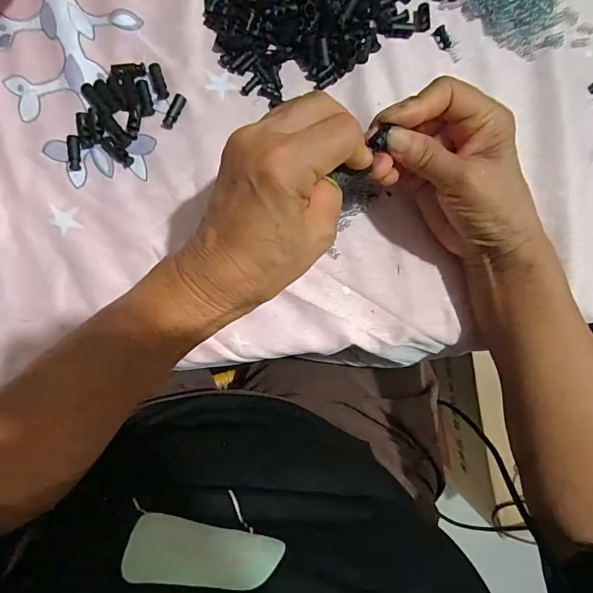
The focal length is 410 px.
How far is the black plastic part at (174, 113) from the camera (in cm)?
31.1
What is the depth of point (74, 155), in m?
0.30
